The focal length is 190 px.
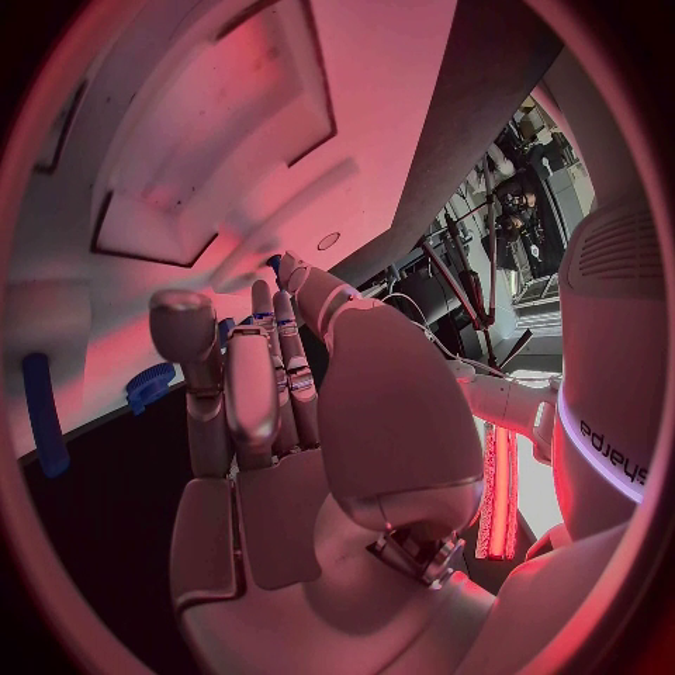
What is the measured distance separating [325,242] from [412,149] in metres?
0.092

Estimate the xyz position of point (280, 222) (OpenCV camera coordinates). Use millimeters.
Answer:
(-29, -52, 98)

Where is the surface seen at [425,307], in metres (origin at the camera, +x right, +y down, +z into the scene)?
(0.757, -0.189, 1.409)

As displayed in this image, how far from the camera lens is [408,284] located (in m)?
1.436

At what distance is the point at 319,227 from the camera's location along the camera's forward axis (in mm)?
128

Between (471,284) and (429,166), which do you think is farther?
(471,284)

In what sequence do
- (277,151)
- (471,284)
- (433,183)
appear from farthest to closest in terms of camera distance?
(471,284) → (433,183) → (277,151)

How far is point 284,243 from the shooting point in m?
0.119

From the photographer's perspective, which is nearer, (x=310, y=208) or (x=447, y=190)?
(x=310, y=208)

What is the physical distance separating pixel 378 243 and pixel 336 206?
0.687 ft

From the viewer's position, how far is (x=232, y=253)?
0.328 feet

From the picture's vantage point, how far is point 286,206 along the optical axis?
91mm

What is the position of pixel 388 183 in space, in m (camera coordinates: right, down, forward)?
(0.046, -0.098, 0.129)

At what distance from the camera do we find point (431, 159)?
12.8cm

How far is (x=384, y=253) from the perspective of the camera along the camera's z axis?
40.3cm

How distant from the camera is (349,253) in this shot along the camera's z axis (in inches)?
9.55

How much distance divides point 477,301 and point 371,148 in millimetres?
703

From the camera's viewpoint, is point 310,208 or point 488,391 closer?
point 310,208

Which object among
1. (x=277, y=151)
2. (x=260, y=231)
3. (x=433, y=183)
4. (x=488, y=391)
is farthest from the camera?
(x=488, y=391)

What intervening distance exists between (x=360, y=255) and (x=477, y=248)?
297.1 cm

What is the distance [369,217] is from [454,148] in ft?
0.346

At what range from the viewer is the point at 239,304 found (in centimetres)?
16.2

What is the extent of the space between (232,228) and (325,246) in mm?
96
